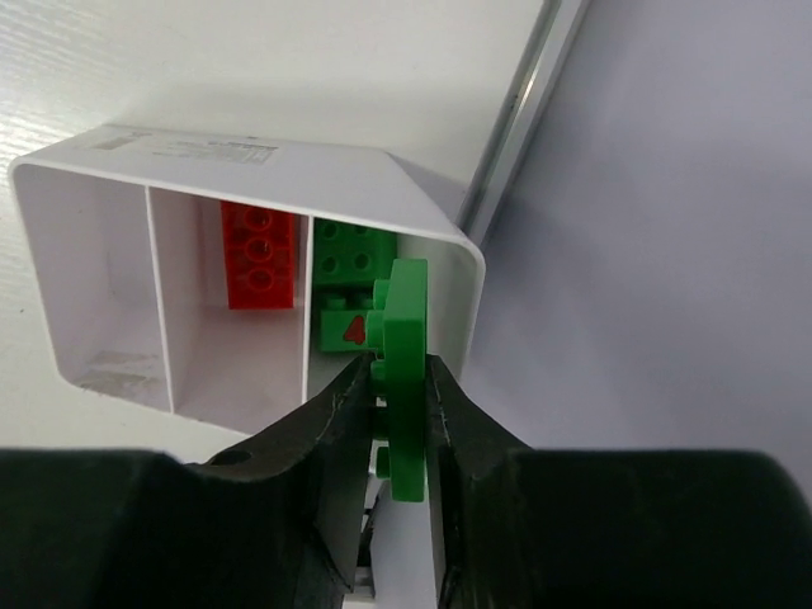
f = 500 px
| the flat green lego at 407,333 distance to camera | 4.8 in. |
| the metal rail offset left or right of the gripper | Right 2.2 in. |
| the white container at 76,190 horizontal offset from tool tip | Left 5.3 in. |
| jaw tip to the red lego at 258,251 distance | 4.9 in. |
